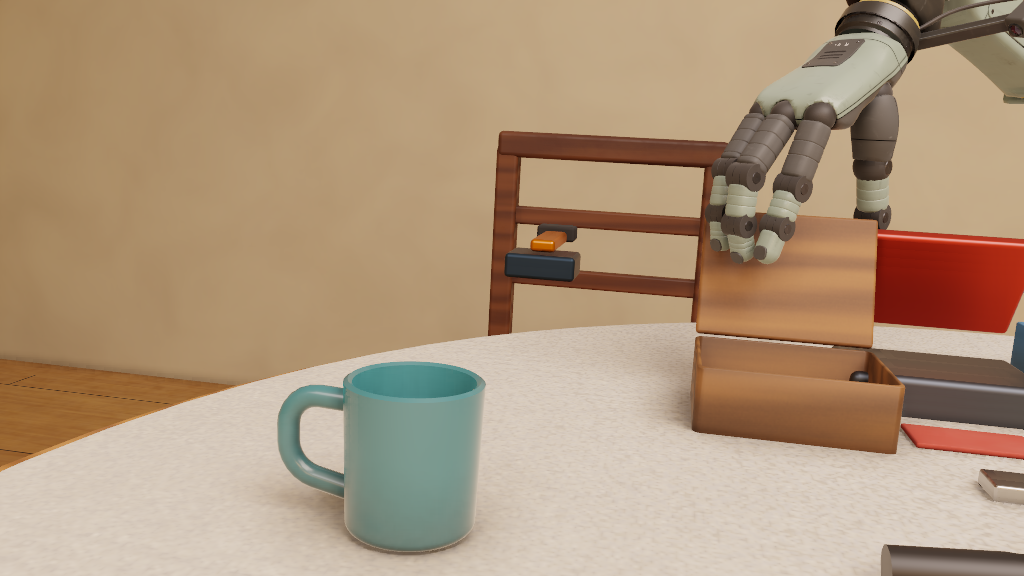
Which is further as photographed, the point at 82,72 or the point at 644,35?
the point at 82,72

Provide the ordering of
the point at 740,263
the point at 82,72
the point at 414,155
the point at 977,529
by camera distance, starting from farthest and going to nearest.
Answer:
the point at 82,72, the point at 414,155, the point at 740,263, the point at 977,529

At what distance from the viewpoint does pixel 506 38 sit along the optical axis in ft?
8.971

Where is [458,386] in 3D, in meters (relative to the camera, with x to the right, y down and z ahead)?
(-0.026, 0.049, 0.421)

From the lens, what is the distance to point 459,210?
2.853 meters

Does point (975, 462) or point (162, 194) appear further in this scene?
point (162, 194)

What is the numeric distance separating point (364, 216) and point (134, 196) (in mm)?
875

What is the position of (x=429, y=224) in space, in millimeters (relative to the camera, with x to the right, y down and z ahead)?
(-278, -214, 2880)

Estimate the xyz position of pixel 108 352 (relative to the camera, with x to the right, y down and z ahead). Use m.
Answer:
(-1.512, 0.242, 3.199)

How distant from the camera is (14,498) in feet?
1.368

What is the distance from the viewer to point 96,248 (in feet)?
10.302

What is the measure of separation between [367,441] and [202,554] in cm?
8.7

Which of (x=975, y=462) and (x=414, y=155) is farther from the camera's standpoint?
(x=414, y=155)

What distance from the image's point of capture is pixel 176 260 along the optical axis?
308.5 cm

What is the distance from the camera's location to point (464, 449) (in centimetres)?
38.3

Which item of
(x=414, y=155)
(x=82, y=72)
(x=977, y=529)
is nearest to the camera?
(x=977, y=529)

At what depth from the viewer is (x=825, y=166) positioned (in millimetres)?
2609

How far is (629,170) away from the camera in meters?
2.724

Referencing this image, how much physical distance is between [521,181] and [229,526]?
2447mm

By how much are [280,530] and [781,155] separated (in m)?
2.475

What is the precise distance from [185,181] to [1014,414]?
2.892 meters

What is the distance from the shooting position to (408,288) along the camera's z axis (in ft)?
9.614

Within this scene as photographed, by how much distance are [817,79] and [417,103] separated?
230.3 cm
